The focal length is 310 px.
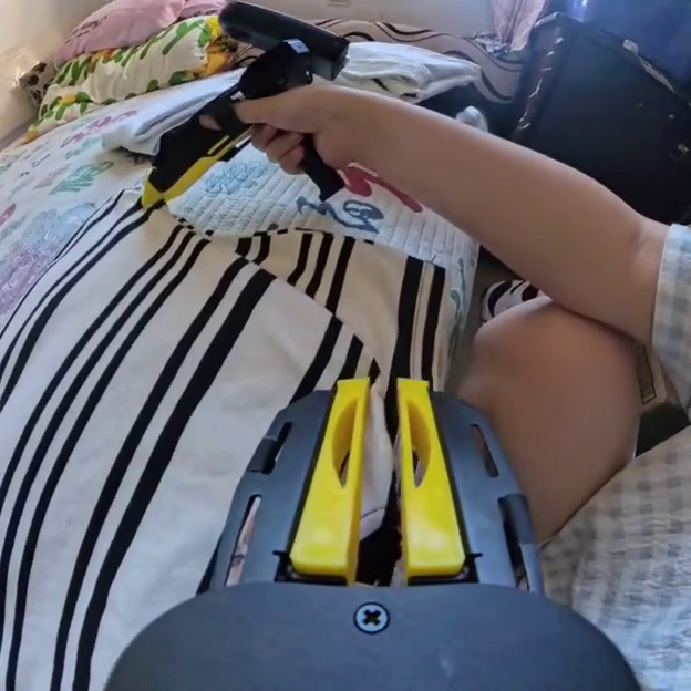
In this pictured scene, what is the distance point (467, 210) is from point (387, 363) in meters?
0.125

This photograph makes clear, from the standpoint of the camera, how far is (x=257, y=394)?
0.552ft

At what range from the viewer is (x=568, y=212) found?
0.164 metres

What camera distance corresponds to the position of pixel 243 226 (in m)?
0.282

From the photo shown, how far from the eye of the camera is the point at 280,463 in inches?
3.26

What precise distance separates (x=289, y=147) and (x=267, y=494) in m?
0.262

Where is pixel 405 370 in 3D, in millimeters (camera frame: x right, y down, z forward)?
(39, 16, 200)

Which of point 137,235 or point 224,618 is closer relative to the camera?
point 224,618

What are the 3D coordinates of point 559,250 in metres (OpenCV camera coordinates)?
(0.145, -0.069, 0.177)

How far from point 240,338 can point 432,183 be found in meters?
0.169

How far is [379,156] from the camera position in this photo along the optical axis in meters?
0.213

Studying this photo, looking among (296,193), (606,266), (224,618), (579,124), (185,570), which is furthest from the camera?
(579,124)

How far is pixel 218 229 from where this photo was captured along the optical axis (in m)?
0.280

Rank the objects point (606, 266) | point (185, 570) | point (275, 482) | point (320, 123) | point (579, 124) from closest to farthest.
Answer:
point (275, 482) < point (185, 570) < point (606, 266) < point (320, 123) < point (579, 124)

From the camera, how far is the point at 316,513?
6.9 cm

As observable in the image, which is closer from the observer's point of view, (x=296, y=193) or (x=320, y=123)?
(x=320, y=123)

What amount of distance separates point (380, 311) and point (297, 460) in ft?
0.495

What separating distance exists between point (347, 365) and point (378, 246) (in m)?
0.124

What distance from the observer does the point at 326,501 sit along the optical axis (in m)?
0.072

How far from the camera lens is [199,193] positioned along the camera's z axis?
31.5 centimetres

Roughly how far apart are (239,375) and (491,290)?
74.9 centimetres

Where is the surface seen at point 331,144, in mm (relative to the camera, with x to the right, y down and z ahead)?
(-14, -159, 220)

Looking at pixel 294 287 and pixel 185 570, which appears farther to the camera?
pixel 294 287
